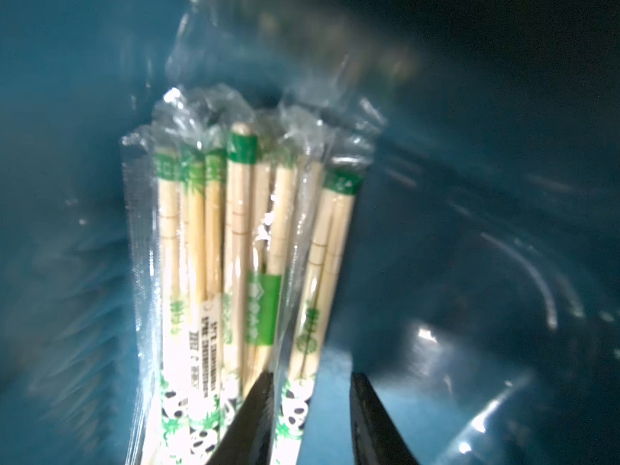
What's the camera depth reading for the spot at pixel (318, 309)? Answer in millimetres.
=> 85
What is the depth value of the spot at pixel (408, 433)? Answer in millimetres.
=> 98
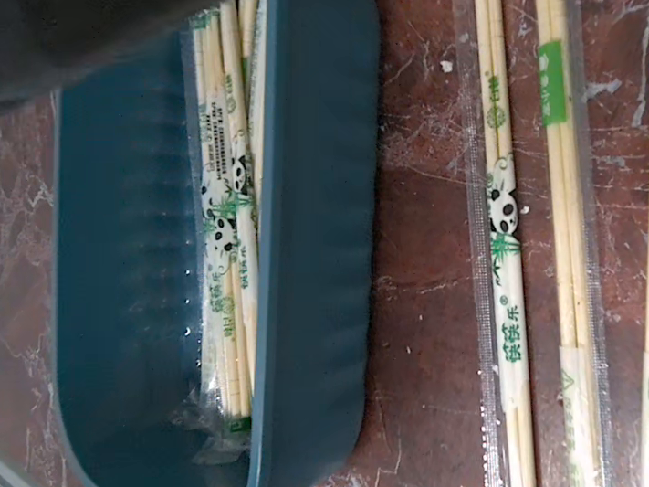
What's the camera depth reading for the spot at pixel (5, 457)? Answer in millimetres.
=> 607
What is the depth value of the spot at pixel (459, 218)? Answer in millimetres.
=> 239
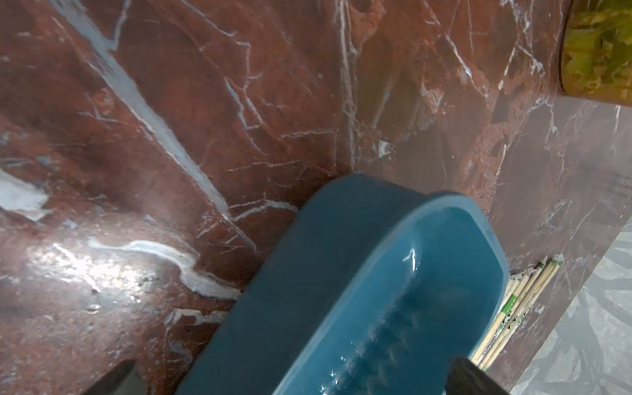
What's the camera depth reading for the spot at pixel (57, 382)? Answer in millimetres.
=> 128
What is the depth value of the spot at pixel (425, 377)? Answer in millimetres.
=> 228
